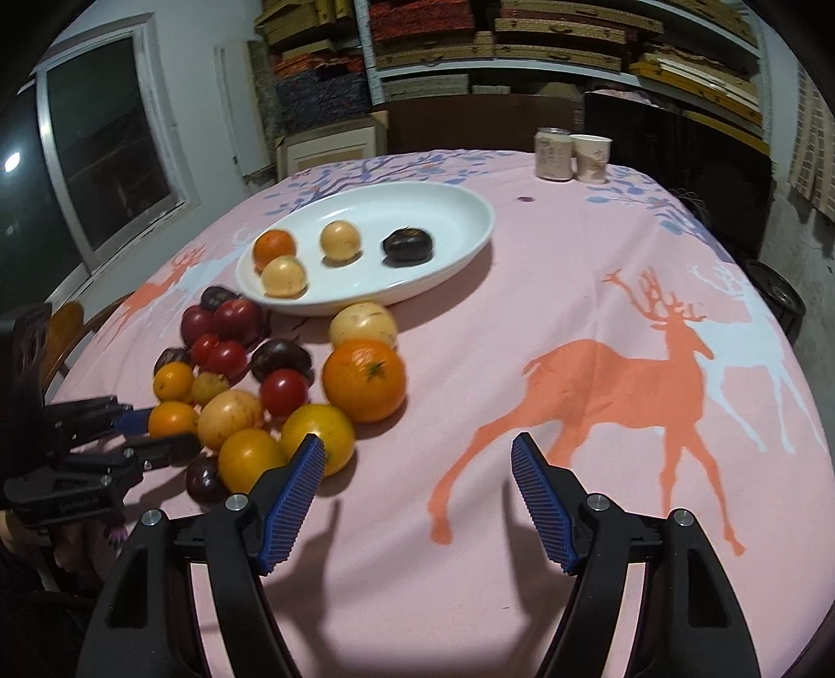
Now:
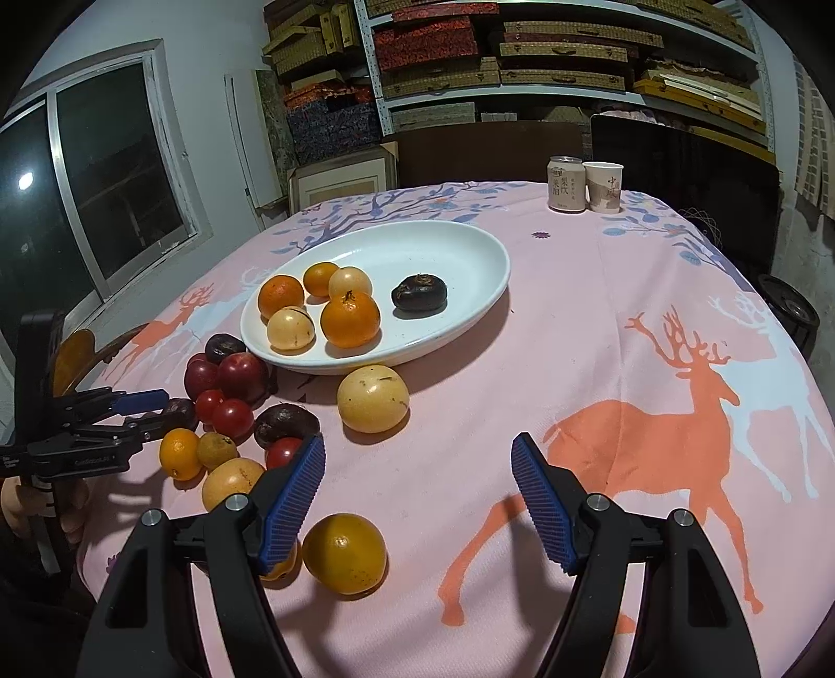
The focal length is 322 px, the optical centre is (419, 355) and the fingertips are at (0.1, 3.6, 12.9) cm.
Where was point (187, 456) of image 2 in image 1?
[181, 386]
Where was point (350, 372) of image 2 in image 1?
[342, 309]
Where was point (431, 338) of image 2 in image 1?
[417, 279]
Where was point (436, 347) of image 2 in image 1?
[422, 289]
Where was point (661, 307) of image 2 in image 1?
[639, 266]
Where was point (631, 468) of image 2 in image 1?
[607, 402]
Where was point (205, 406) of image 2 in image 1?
[201, 350]
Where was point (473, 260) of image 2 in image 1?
[458, 216]
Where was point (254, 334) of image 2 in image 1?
[249, 281]
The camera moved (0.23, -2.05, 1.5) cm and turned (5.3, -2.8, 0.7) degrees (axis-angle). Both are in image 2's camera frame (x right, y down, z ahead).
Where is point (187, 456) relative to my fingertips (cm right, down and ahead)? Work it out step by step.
In image 1: (181, 386)
Lens distortion: too large to triangulate
Depth by eye ≈ 16.6 cm
Right of the camera ≈ -15.5 cm
Down from the camera ≈ 6.8 cm
Offset = (right, down, depth) − fingertips = (-15.5, 6.8, 16.6) − (0.1, 3.6, 12.9) = (-15.6, 3.2, 3.7) cm
Between the fingers? no
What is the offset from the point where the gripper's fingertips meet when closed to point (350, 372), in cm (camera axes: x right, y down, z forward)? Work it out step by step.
In image 1: (342, 309)
Lens distortion: small
Without the rotation = (342, 309) rotated by (-5.3, 2.8, -0.7) degrees = (359, 340)
Shift in y = 340 − 372 = -32 px
Pixels from centre = 340 − 355 = -15 px
Depth = (focal length × move down − pixels from centre × move ahead) ÷ shift = (322 × (-2.05) − (-15) × 1.5) ÷ (-32) = (-660.1 − (-22.5)) ÷ (-32) = -637.6 ÷ (-32) = 19.9 cm
Right of the camera = (x − centre x) × depth ÷ focal length = (350 − 419) × 19.9 ÷ 322 = -4.3 cm
Down from the camera = (y − centre y) × depth ÷ focal length = (372 − 355) × 19.9 ÷ 322 = 1.1 cm
Offset = (right, down, depth) − fingertips = (-4.3, 1.1, 19.9) − (0.1, 3.6, 12.9) = (-4.4, -2.5, 7.0) cm
Between the fingers? no
